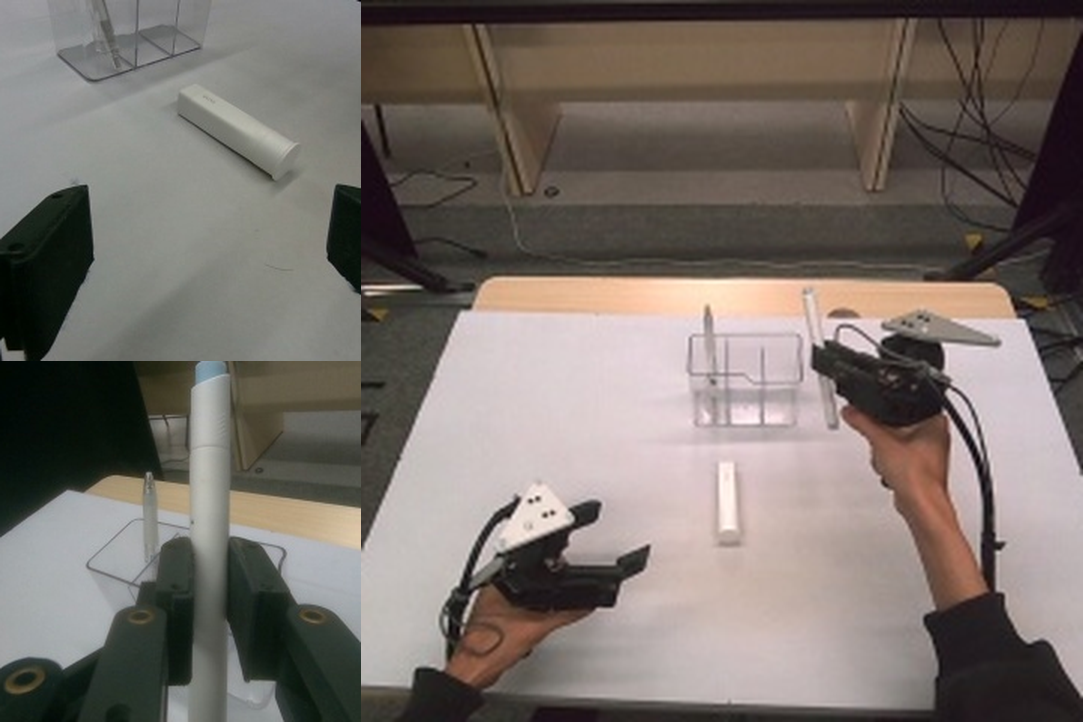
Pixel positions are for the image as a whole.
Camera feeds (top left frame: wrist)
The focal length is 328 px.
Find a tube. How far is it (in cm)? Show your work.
Location: (238, 130)
Edge pixels: (178, 96), (292, 166)
Apparent size = sqrt((292 - 178)^2 + (166 - 96)^2) = 134 px
Actual size ≈ 9.2 cm
Distance from the camera = focal length * actual size / apparent size = 328 * 9.2 / 134 = 22.5 cm
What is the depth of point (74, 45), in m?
0.249
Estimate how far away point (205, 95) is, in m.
0.227
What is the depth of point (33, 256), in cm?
6.4
